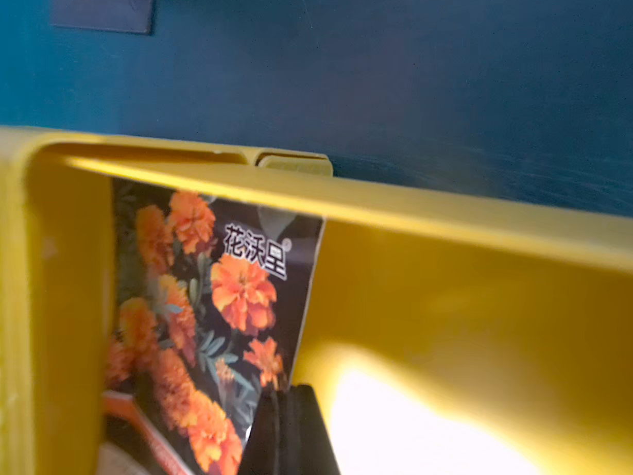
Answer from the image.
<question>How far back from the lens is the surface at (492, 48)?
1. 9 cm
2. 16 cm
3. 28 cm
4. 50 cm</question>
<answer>2</answer>
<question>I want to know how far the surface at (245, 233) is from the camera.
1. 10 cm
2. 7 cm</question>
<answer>1</answer>
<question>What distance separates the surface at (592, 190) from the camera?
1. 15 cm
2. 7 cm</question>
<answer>1</answer>
